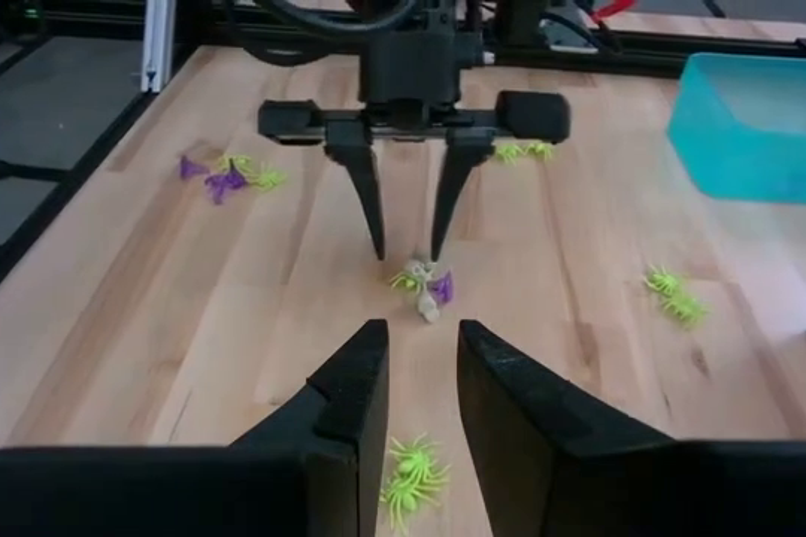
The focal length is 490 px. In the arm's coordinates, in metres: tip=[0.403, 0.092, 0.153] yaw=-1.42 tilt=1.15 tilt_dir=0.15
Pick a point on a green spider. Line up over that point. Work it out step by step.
Green spider: pixel (511, 151)
Going straight down, the gripper lands: below the picture
Gap right in the picture: about 0.099 m
Gap up in the picture: about 0.311 m
Picture right, in the arm's axes = (cos(yaw), sin(yaw)) = (cos(-1.42), sin(-1.42)) = (0.150, -0.989)
Picture up, in the arm's axes = (-sin(yaw), cos(yaw)) = (0.989, 0.150)
Move = gap right * picture right + gap up * picture up = 0.099 * (0.150, -0.989) + 0.311 * (0.989, 0.150) = (0.322, -0.051) m
Target = tip + move = (0.403, 0.092) + (0.322, -0.051) = (0.725, 0.041) m
Length of the move = sqrt(0.322^2 + (-0.051)^2) = 0.326 m
Lined up before the move (within 0.02 m)? 0.326 >= 0.02, so no
